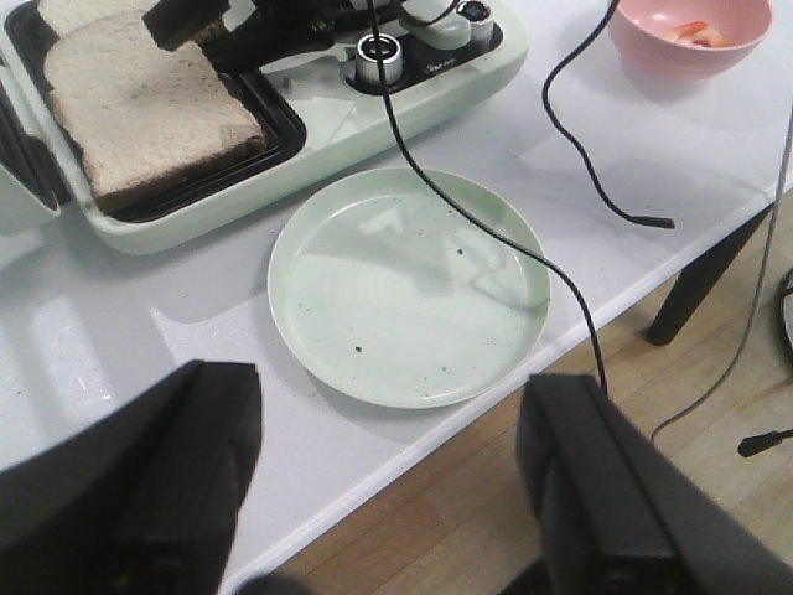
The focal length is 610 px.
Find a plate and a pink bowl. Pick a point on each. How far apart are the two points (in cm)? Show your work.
Plate: pixel (400, 304), depth ~ 40.1 cm
Pink bowl: pixel (675, 62), depth ~ 48.9 cm
Gap in the image plane ~ 29.0 cm
Depth gap = 48.9 - 40.1 = 8.8 cm
Straight-line distance = sqrt(gap in the image plane**2 + depth gap**2) = sqrt(29.0**2 + 8.8**2) = 30.3 cm
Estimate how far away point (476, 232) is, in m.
0.436
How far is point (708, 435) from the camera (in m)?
1.191
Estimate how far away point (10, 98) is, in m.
0.383
